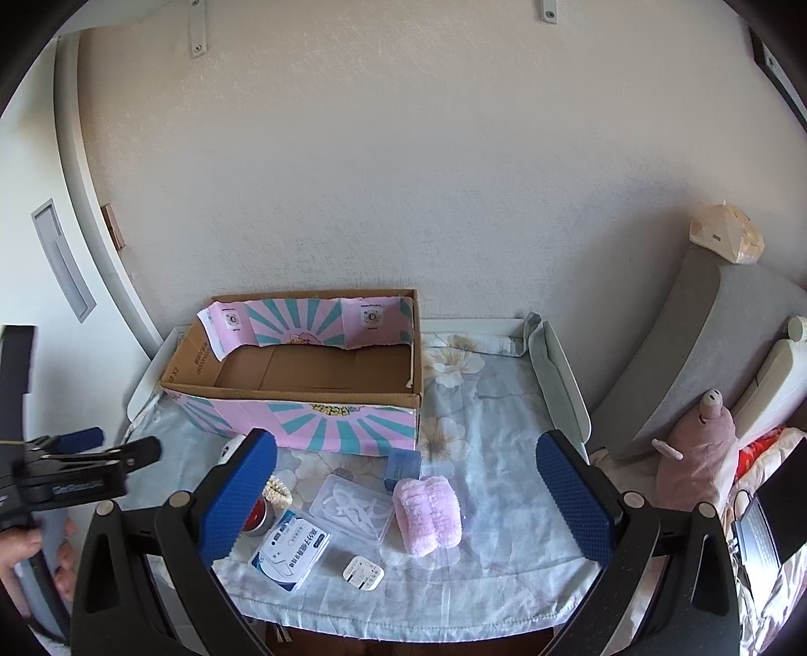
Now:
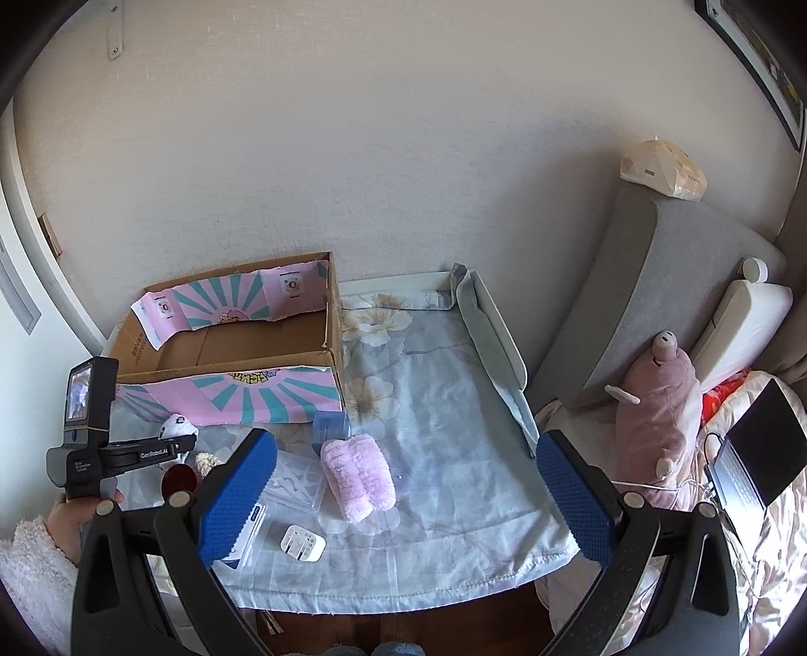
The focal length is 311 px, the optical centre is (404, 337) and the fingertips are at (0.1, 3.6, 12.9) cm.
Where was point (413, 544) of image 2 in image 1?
[469, 581]
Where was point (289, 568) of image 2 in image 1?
[342, 594]
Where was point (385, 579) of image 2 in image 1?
[437, 611]
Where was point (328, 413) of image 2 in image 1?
[402, 450]
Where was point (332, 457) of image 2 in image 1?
[408, 496]
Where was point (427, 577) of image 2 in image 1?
[478, 612]
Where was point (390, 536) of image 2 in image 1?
[448, 571]
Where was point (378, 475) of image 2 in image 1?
[449, 516]
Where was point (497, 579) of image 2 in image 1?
[540, 617]
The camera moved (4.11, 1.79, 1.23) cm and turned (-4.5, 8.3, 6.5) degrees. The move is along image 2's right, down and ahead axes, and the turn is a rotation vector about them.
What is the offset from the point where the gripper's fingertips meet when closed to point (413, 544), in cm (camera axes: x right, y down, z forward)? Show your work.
Match in image 1: (469, 581)
Lens distortion: too large to triangulate
Estimated depth ≈ 21.7 cm
Right of the camera ≈ 0.8 cm
Down from the camera ≈ 17.2 cm
Offset = (right, down, depth) - fingertips = (0.8, 17.2, 21.7) - (0.1, 3.6, 12.9) = (0.7, 13.6, 8.8) cm
Between the fingers? no
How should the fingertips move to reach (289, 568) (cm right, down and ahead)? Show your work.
Match in image 1: (342, 594)
Lens distortion: too large to triangulate
Estimated depth ≈ 20.1 cm
Right of the camera ≈ -10.1 cm
Down from the camera ≈ 20.2 cm
Offset = (right, down, depth) - fingertips = (-10.1, 20.2, 20.1) - (0.1, 3.6, 12.9) = (-10.2, 16.6, 7.2) cm
Between the fingers? no
